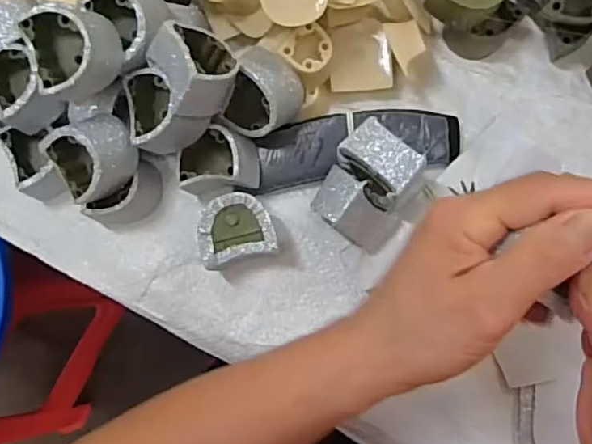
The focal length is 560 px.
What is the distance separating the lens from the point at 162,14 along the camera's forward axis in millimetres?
343

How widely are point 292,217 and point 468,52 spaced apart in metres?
0.166

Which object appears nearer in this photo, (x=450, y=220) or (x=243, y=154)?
(x=450, y=220)

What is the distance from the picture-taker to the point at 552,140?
38.0 cm

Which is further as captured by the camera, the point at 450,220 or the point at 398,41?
the point at 398,41

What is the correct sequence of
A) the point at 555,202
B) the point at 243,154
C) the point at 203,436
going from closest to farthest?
the point at 555,202 < the point at 203,436 < the point at 243,154

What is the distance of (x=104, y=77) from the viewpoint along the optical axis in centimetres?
33.9

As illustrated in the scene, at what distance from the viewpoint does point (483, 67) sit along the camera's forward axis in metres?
0.392

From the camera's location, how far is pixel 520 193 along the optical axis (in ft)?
0.763

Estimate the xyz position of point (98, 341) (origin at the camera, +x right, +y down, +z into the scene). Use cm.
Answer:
(-32.4, 19.6, 92.1)

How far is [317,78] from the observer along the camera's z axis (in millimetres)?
381

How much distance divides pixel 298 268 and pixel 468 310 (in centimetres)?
18.0

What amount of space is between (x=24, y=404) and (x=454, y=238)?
1017 mm

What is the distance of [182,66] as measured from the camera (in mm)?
319

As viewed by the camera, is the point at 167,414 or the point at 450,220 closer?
the point at 450,220

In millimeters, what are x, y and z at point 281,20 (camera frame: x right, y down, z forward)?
(-9, -122, 340)

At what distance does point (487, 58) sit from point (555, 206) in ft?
0.655

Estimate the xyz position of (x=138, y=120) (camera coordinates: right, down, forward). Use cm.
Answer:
(-9.8, -6.4, 35.0)

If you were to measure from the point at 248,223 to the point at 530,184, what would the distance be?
0.605ft

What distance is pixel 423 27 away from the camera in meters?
0.373

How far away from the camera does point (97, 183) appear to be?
13.53 inches

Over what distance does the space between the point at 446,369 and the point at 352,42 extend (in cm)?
23.9

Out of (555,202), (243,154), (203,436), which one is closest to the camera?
(555,202)
